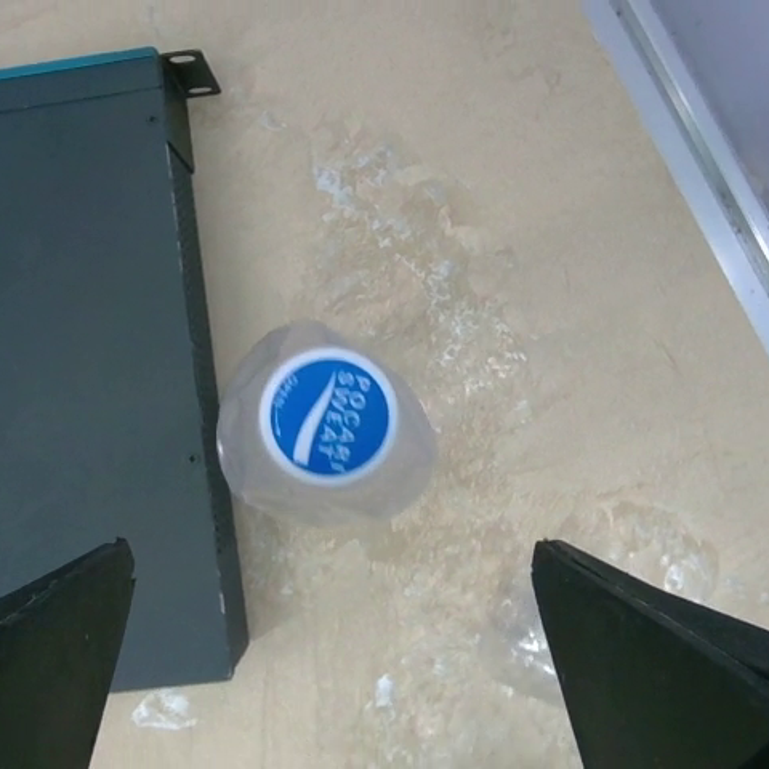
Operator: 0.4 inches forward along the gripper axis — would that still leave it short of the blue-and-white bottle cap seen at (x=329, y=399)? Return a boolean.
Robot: true
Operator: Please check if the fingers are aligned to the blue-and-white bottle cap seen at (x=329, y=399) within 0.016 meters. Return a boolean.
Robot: false
